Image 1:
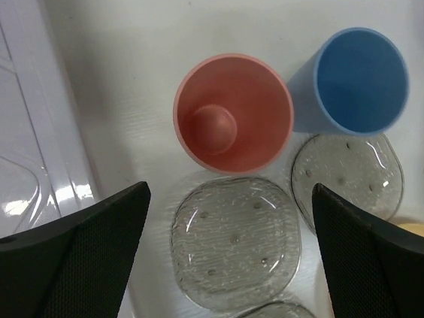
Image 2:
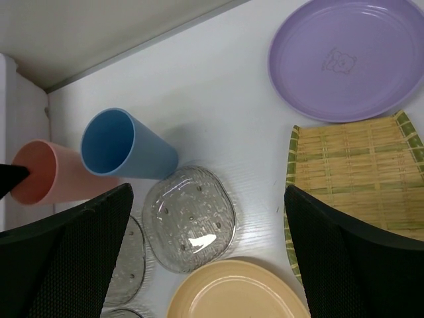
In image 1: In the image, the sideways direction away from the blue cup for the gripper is left.
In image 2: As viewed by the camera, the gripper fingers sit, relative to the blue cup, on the right.
